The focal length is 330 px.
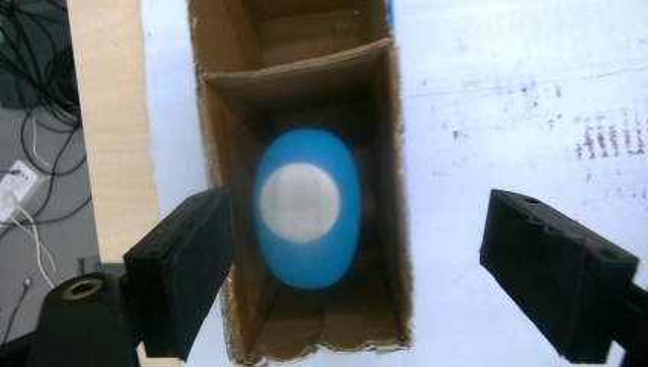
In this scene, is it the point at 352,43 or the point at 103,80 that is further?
the point at 103,80

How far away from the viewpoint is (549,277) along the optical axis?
2.90 inches

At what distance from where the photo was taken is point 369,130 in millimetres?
306

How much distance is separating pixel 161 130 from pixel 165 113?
1.7cm

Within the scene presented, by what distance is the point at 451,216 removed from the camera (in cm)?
32.1

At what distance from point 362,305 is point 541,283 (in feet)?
0.475

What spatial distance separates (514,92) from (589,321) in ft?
0.983

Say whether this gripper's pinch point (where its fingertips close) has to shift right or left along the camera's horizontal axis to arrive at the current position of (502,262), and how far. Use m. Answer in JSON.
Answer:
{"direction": "right", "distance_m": 0.039}

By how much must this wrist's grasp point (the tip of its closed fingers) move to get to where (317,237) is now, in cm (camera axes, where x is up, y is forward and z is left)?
(-1.6, 2.3, 1.3)

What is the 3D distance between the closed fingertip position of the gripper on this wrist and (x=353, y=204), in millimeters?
41

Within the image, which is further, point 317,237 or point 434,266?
point 434,266

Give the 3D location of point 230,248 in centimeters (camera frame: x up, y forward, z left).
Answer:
(-1.9, 9.9, 2.8)

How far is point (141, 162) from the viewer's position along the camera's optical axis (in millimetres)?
339

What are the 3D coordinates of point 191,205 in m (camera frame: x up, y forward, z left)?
(-0.006, 0.088, 0.035)

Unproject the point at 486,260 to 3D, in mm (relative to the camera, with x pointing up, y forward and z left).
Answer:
(-23, 99, -49)

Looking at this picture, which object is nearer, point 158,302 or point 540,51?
point 158,302

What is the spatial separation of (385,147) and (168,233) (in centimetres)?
14.1

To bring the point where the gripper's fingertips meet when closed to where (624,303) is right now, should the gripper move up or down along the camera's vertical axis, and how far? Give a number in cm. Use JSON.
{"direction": "down", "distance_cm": 1.7}

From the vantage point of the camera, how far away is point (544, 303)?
0.248 ft

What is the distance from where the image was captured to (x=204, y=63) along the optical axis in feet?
0.539

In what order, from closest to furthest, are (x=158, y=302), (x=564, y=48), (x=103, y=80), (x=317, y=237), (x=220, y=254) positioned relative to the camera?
(x=158, y=302), (x=220, y=254), (x=317, y=237), (x=564, y=48), (x=103, y=80)

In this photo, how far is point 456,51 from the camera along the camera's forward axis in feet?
1.028

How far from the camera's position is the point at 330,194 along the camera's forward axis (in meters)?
0.132

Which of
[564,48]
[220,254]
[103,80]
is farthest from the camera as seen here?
[103,80]

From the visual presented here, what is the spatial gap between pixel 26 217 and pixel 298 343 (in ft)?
3.683

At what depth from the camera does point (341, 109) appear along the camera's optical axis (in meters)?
0.308

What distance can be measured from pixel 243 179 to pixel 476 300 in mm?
260
